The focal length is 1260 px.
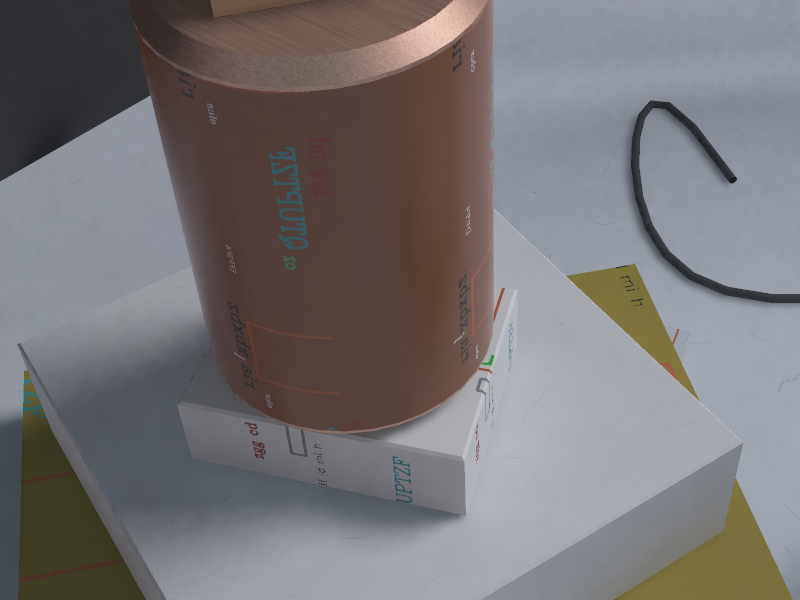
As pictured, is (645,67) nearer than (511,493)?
No

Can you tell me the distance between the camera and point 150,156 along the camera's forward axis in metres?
0.531

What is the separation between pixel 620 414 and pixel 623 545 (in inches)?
1.37

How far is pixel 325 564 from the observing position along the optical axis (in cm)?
31.1

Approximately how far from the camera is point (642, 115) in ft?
1.731

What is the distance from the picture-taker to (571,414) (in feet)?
1.115

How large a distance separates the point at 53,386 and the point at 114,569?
0.056 m

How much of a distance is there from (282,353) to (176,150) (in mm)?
54

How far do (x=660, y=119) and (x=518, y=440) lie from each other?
239mm

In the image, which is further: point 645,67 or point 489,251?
point 645,67

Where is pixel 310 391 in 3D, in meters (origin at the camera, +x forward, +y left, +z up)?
(0.294, 0.021, -0.021)

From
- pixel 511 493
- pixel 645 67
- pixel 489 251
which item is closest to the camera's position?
pixel 489 251

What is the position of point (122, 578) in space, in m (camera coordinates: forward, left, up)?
(0.361, 0.080, -0.080)

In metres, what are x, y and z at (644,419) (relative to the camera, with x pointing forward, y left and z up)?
(0.337, -0.066, -0.032)

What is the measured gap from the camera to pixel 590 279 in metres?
0.435

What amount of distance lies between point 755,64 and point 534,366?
264 mm

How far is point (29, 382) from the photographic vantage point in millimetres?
416

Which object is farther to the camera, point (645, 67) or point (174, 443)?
point (645, 67)

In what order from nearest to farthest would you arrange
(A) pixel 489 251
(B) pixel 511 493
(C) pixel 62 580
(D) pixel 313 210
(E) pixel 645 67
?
(D) pixel 313 210, (A) pixel 489 251, (B) pixel 511 493, (C) pixel 62 580, (E) pixel 645 67

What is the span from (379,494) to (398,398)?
36mm

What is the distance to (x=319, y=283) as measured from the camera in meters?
0.267

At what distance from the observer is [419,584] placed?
30.6cm

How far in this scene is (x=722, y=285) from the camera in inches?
17.95
